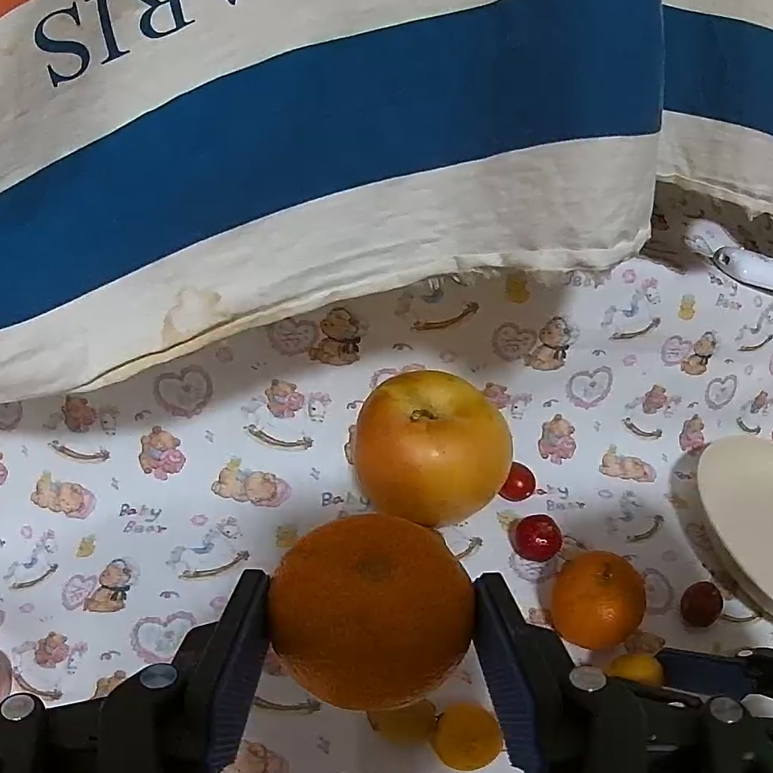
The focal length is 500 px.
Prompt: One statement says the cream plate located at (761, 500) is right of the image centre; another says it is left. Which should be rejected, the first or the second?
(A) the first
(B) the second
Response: (B)

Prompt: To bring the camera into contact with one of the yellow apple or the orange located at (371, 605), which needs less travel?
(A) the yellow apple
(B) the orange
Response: (B)

